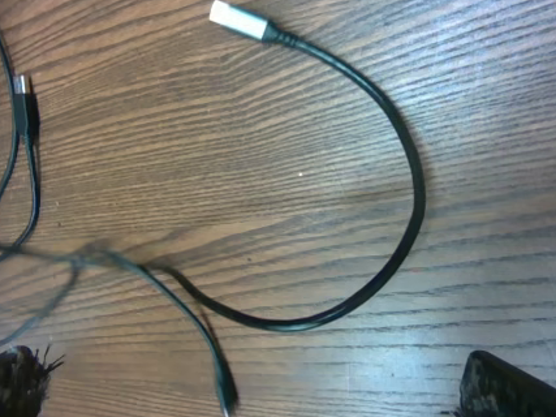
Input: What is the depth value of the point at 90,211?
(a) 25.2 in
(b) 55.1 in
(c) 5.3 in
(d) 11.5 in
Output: (d)
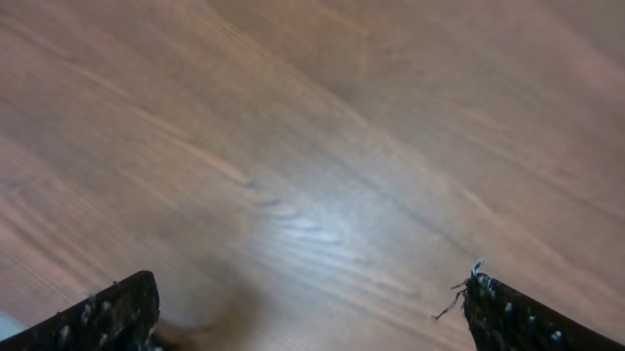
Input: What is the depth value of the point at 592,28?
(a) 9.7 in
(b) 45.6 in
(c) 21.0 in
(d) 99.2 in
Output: (c)
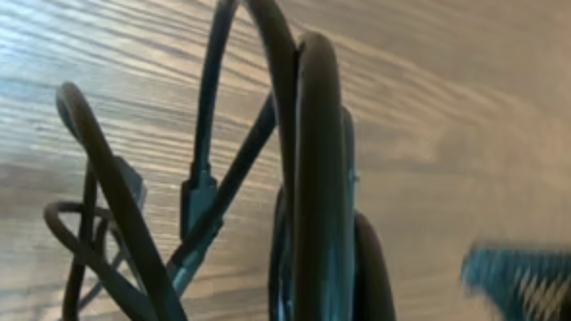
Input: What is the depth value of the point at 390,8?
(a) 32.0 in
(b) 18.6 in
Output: (b)
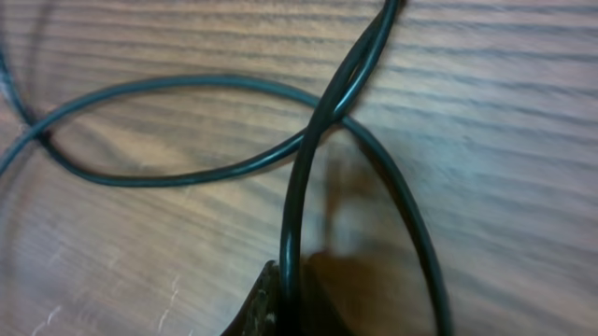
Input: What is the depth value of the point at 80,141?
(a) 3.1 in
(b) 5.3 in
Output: (b)
